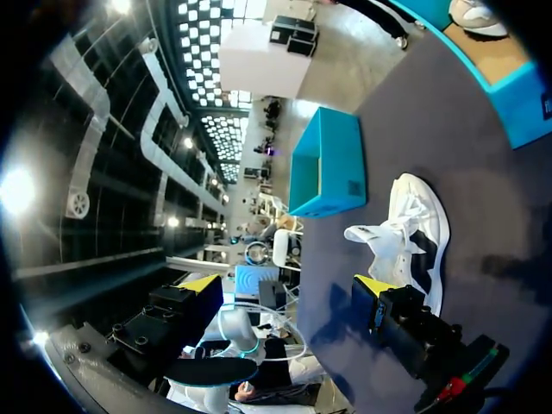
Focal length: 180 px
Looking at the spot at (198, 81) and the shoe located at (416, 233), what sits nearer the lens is the shoe located at (416, 233).
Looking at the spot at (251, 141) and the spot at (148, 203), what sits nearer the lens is the spot at (148, 203).
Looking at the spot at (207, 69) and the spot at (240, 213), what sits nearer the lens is the spot at (207, 69).
